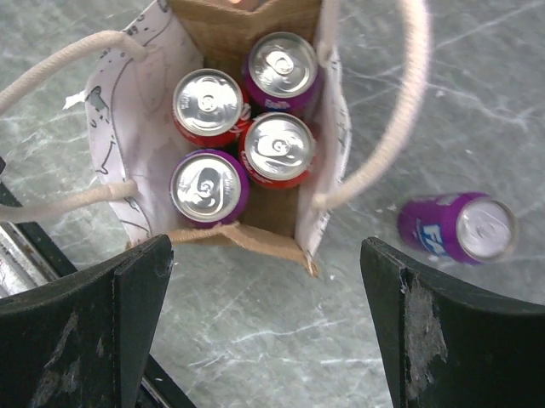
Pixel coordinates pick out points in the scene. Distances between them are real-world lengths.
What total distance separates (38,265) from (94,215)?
0.084m

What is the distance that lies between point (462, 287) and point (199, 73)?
0.795 ft

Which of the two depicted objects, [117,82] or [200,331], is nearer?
[117,82]

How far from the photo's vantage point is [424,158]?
39.2 centimetres

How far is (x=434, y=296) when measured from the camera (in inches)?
3.30

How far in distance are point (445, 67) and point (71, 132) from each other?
438mm

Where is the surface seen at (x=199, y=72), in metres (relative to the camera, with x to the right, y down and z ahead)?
(-0.063, -0.102, 0.264)

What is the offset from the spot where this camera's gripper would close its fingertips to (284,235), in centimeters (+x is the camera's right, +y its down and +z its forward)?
(1.0, 2.1, 21.8)

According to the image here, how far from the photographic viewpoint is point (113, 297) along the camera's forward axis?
0.093 metres

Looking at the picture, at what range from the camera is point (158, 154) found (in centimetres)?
30.5

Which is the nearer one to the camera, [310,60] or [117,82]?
[117,82]

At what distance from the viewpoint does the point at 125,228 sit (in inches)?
9.29

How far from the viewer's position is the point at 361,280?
15.19 inches

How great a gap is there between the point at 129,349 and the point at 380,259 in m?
0.090

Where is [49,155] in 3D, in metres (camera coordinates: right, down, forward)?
(-0.253, -0.050, 0.366)

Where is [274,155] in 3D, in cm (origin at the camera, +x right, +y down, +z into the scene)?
(-0.3, -3.6, 26.5)

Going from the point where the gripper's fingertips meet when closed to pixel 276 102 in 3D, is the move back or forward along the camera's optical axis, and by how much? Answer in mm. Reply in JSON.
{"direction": "forward", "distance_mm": 122}

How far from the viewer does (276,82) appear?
26.7cm

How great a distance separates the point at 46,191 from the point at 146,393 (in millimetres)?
251

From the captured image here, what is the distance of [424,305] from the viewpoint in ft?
0.292

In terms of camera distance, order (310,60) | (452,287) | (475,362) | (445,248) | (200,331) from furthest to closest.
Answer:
(200,331) → (445,248) → (310,60) → (452,287) → (475,362)

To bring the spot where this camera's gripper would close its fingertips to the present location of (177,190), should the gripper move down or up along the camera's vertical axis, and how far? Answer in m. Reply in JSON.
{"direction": "up", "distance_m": 0.025}

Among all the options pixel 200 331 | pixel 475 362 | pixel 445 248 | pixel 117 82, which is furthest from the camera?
pixel 200 331

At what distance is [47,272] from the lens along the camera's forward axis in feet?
1.218

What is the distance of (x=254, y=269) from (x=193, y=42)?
0.240 m

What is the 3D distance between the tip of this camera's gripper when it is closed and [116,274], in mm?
70

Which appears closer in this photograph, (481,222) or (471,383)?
(471,383)
